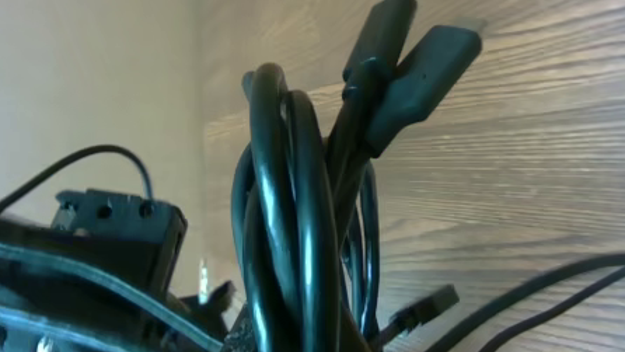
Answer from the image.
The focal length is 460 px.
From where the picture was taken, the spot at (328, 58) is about 58.5cm away.
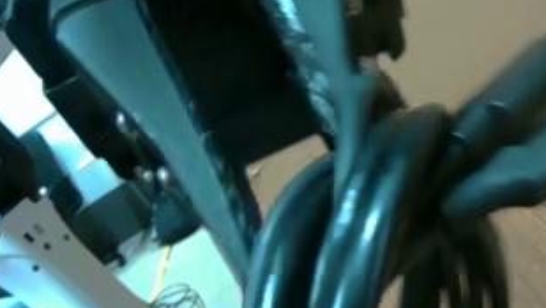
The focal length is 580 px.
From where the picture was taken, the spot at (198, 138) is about 11.5cm away.
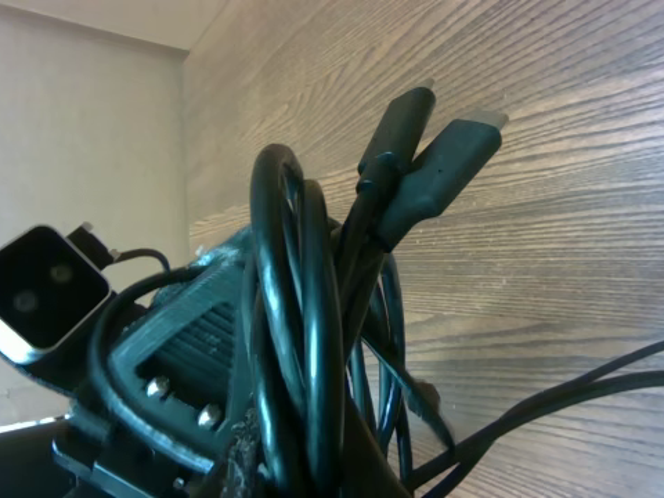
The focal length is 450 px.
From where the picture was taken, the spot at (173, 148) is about 100.1cm away.
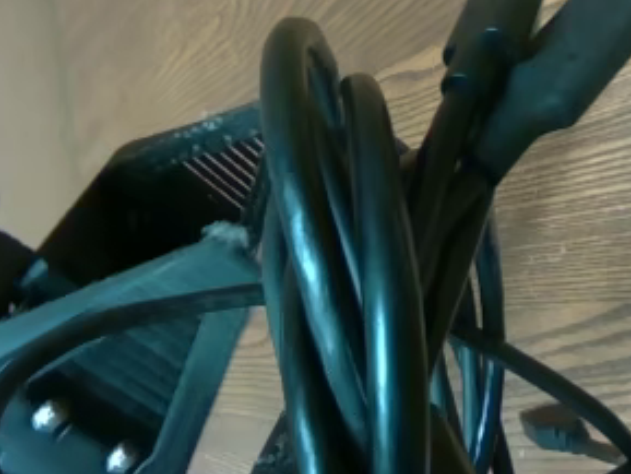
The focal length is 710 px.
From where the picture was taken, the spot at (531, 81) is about 9.8cm away.
